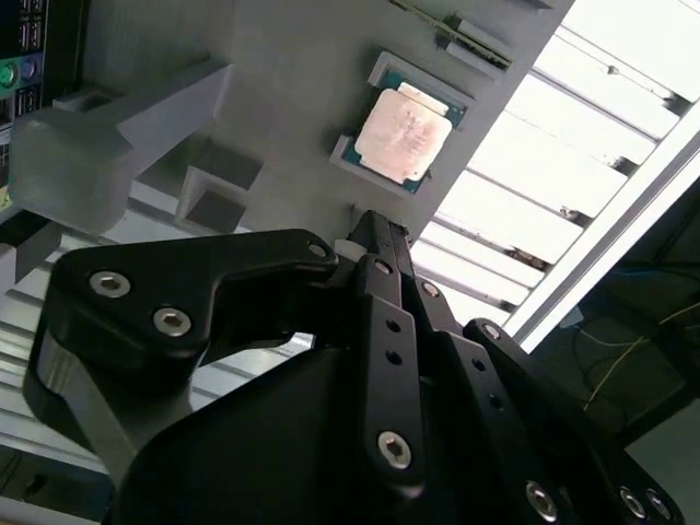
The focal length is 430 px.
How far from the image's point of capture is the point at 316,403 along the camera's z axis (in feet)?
0.243

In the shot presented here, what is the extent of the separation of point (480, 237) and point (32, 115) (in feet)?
0.810

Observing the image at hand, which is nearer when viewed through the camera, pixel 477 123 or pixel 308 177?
pixel 477 123

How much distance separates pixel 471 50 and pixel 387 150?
0.064m

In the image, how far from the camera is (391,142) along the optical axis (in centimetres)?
23.6

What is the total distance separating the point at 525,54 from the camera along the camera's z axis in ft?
0.726

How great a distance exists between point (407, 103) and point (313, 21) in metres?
0.063

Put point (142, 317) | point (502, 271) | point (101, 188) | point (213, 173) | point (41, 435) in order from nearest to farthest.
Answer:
point (142, 317)
point (101, 188)
point (213, 173)
point (502, 271)
point (41, 435)

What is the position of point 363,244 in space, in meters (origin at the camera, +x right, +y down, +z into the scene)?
(0.005, -0.005, 0.147)

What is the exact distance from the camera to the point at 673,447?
1.492 meters

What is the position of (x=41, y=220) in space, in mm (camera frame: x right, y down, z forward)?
(-188, -24, 262)

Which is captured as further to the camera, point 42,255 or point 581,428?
point 42,255

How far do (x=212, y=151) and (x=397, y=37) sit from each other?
0.395 ft

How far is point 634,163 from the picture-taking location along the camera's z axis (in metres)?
0.258

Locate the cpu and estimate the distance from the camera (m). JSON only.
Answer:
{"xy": [400, 136], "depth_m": 0.233}

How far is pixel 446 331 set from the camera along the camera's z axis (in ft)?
0.336

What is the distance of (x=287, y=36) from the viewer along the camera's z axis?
0.223 meters

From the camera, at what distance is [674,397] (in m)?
1.497
